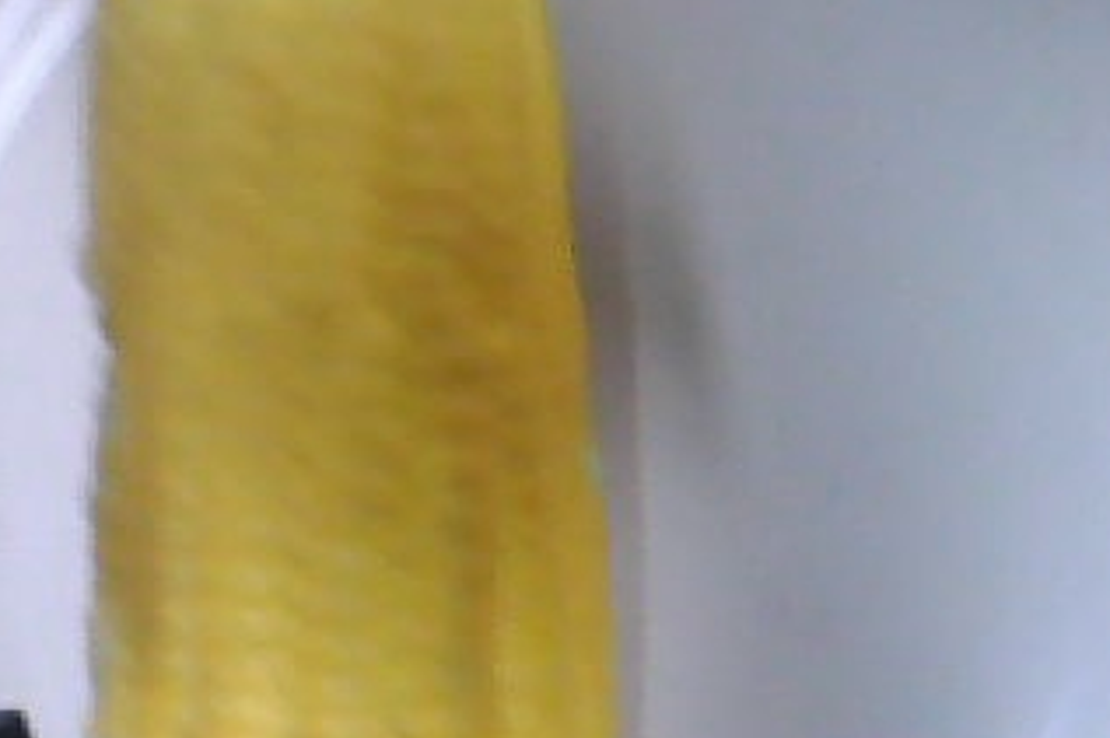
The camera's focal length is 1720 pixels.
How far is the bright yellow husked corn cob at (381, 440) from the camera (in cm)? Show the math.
Real span: about 4.4 cm
Opposite edges: (106, 445), (590, 437)
Apparent span = sqrt((590 - 106)^2 + (445 - 437)^2) = 484 px
Distance from the camera = focal length * real span / apparent span = 1720 * 4.4 / 484 = 15.6 cm
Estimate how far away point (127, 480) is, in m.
0.157
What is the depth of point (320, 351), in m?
0.147
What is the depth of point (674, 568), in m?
0.187
